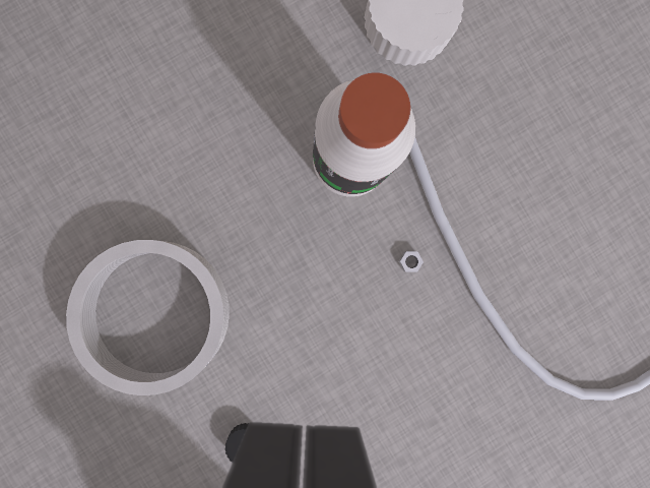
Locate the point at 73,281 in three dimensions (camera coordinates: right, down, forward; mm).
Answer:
(-158, 23, 333)

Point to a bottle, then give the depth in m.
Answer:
(363,133), 0.224 m

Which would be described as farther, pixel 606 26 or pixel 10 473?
pixel 606 26

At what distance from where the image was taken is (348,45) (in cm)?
34.4

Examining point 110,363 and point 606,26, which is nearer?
point 110,363

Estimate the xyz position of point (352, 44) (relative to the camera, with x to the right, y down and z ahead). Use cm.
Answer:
(1.8, -13.0, 34.4)

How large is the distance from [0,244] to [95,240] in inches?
2.32

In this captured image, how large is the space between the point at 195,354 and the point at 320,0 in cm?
24.1

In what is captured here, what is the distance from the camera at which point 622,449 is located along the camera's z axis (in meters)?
0.345

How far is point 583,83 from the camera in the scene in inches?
13.75

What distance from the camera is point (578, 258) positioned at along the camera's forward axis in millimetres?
347

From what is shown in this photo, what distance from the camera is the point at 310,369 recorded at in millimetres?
338

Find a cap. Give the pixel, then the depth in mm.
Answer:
(411,27), 321 mm

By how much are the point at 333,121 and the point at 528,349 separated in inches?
8.07

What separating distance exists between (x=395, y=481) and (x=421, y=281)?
12.9 centimetres

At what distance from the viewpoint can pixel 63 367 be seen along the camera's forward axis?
0.332 m

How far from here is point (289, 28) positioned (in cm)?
34.2

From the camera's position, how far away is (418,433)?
34.0cm

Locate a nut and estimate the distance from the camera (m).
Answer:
[415, 256], 0.335 m
